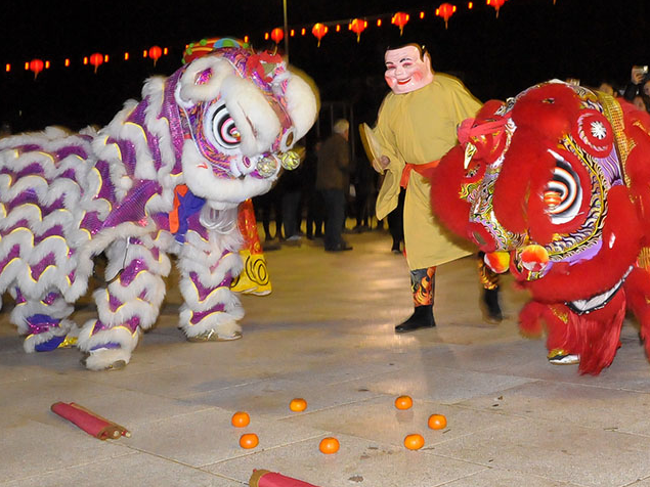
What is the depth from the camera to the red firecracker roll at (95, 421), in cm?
373.2
